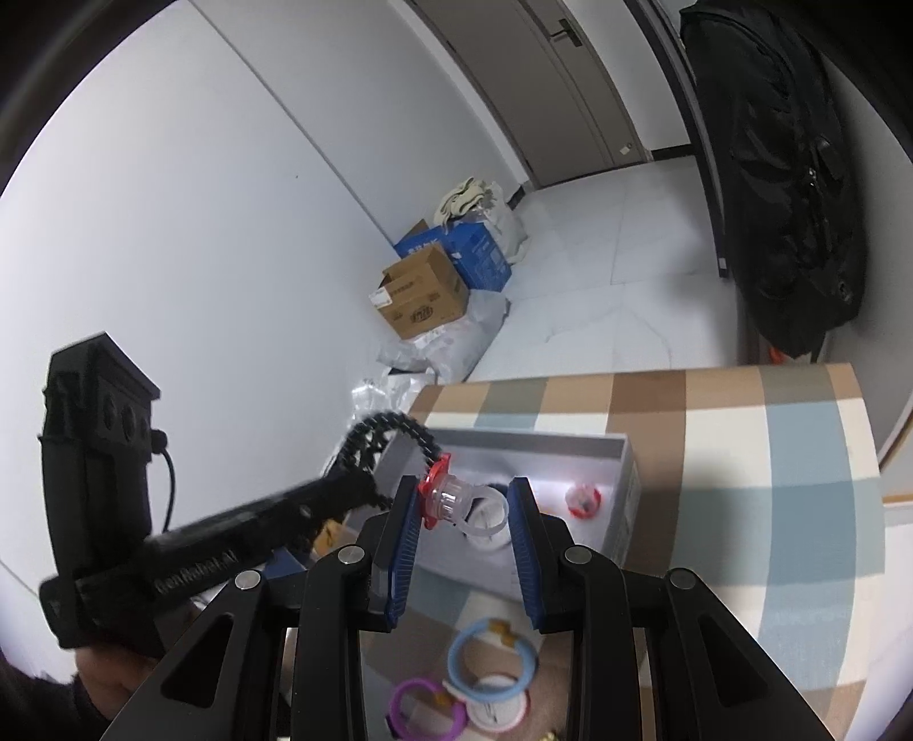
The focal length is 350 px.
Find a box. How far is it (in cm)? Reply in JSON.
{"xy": [423, 292], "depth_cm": 108.0}
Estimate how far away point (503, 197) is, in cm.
138.5
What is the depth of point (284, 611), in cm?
6.0
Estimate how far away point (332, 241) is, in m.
1.07
